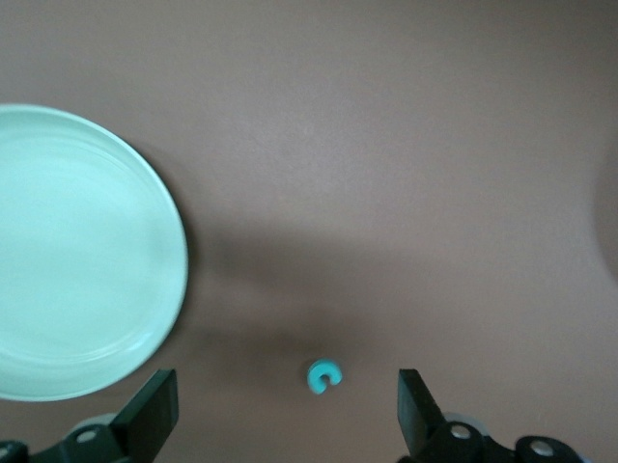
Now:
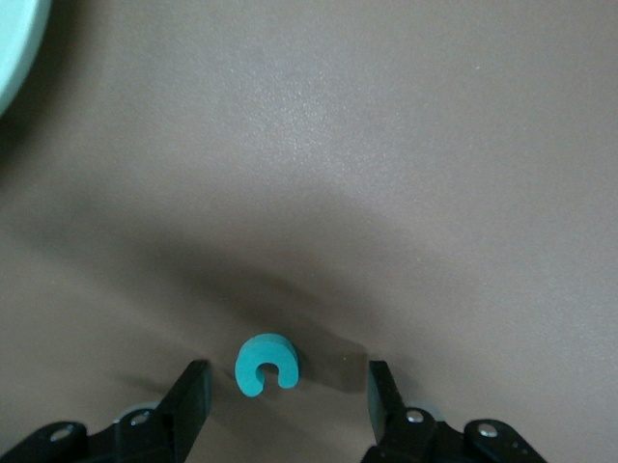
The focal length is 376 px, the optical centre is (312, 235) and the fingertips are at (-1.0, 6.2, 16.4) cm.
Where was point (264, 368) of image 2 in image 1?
[323, 377]
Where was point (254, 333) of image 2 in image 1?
[314, 360]
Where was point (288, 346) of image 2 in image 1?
[333, 363]
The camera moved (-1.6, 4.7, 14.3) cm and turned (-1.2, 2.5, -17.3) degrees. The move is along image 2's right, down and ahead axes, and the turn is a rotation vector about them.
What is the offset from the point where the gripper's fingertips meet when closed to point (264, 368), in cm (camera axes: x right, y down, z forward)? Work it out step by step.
In image 1: (323, 377)
Lens distortion: small
Corrected for the turn = (323, 377) rotated by (1.2, -2.5, 17.3) degrees = (266, 363)
Disparity in y = 363 - 368 = -5 px, too small to triangulate
Estimated depth ≈ 15.5 cm
Right of the camera = (x - centre x) * depth / focal length = (264 - 312) * 15.5 / 376 = -2.0 cm
Down from the camera = (y - centre y) * depth / focal length = (368 - 235) * 15.5 / 376 = 5.5 cm
From the fingertips = (right, down, depth) - fingertips = (-2.0, 5.5, 15.5) - (-1.0, 6.2, 16.4) = (-1.0, -0.7, -0.9) cm
Between the fingers? yes
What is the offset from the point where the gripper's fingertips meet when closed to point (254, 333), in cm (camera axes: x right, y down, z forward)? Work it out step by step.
In image 1: (314, 360)
Lens distortion: small, but the parallax is too slight for a reliable depth
Estimated depth ≈ 15.2 cm
Right of the camera = (x - centre x) * depth / focal length = (254 - 312) * 15.2 / 376 = -2.3 cm
Down from the camera = (y - centre y) * depth / focal length = (333 - 235) * 15.2 / 376 = 4.0 cm
From the fingertips = (right, down, depth) - fingertips = (-2.3, 4.0, 15.2) - (-1.0, 6.2, 16.4) = (-1.3, -2.2, -1.2) cm
Between the fingers? no
